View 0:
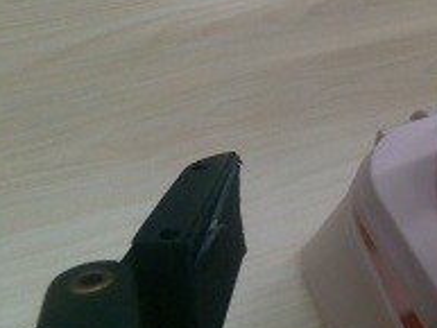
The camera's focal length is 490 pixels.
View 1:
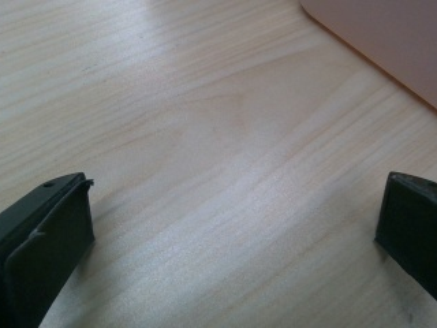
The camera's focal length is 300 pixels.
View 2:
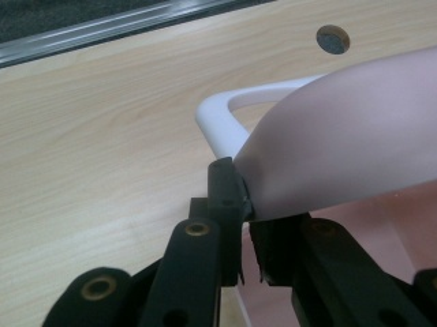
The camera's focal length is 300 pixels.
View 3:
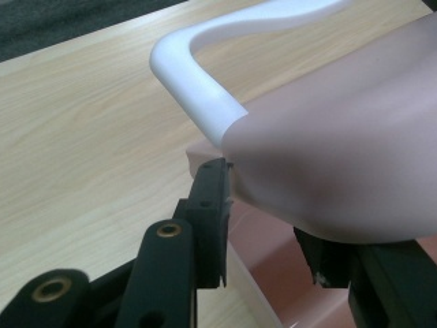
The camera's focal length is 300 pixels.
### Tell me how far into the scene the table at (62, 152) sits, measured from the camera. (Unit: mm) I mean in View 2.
It's 330 mm away.

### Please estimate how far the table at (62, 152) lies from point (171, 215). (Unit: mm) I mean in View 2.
About 144 mm, straight-line.

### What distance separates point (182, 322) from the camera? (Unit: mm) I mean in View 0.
Approximately 78 mm.

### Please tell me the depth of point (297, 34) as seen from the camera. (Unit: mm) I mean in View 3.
That's 425 mm.

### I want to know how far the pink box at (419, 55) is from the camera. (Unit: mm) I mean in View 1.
Around 115 mm.

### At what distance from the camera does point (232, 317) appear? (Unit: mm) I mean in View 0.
Depth: 285 mm.

